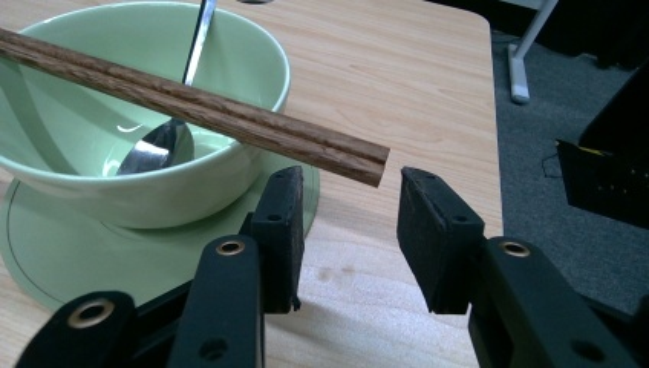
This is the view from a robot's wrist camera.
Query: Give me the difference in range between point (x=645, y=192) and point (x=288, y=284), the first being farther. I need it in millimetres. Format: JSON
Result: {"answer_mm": 1022}
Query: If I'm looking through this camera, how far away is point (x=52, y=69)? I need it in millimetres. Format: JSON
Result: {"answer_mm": 129}
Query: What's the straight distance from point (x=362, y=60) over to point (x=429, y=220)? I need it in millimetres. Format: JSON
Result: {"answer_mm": 237}
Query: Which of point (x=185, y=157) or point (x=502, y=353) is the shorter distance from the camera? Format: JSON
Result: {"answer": "point (x=502, y=353)"}
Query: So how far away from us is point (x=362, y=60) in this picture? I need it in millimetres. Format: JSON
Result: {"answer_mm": 286}
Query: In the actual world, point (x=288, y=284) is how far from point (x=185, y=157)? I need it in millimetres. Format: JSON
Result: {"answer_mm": 113}
